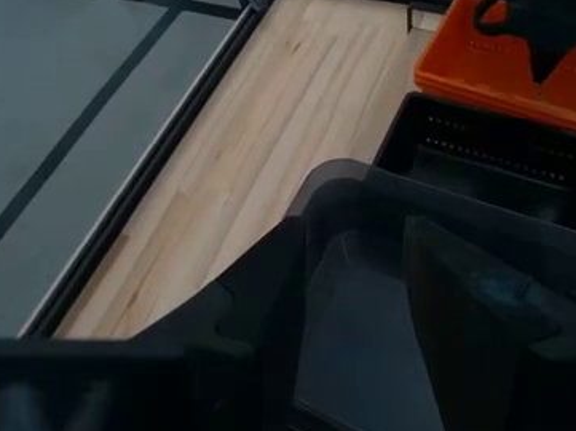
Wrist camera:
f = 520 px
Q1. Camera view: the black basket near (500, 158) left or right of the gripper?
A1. right

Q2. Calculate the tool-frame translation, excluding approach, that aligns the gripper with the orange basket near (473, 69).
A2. right 139 millimetres; down 36 millimetres

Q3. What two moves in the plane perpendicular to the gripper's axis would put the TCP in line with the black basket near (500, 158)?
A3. right 143 millimetres; down 94 millimetres

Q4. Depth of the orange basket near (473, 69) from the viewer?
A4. 492 millimetres

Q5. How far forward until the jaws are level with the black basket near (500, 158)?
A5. 307 millimetres

